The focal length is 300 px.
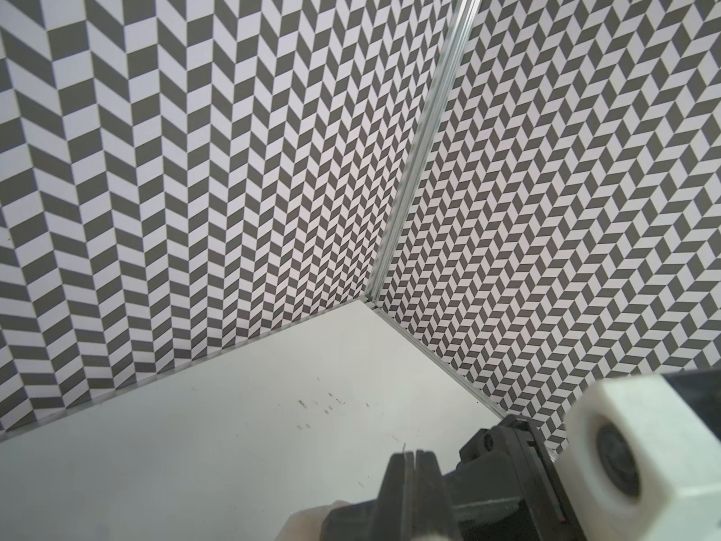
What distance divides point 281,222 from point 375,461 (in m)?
0.397

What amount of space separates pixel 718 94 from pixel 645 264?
0.242 m

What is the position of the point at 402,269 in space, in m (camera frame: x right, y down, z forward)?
(0.116, 0.000, 0.797)

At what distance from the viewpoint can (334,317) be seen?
0.735 metres

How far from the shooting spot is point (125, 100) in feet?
1.011

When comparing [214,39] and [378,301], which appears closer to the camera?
[214,39]

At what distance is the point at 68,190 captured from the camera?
0.315 m

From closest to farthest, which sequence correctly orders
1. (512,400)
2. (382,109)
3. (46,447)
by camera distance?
(46,447) < (382,109) < (512,400)

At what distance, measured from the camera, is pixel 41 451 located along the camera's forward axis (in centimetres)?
37.1

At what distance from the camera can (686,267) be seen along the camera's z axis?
1.510 feet

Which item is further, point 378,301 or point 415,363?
point 378,301

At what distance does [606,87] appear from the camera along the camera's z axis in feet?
1.549

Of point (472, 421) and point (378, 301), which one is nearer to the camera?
point (472, 421)

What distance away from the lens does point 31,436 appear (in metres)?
0.381

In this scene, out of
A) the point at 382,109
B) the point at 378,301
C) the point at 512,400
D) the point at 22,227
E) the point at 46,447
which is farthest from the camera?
the point at 378,301

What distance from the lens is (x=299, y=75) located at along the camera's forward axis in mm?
413

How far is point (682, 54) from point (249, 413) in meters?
0.813

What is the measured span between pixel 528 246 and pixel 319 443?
1.712 feet

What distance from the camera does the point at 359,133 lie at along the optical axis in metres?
0.548

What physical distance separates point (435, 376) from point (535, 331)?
23.6 centimetres

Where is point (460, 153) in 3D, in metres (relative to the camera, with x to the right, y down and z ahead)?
(0.217, -0.233, 0.642)

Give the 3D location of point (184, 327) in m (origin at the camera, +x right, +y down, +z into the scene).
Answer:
(-0.276, 0.085, 0.492)

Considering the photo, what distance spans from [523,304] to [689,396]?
619 millimetres
